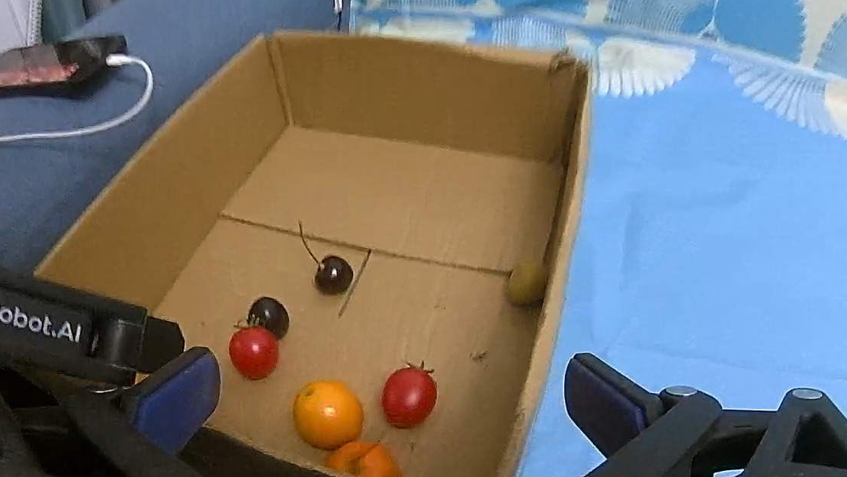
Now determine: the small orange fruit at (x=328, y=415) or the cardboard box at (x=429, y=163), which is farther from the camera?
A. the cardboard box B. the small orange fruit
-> A.
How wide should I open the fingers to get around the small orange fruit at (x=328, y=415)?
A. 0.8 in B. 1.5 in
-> B.
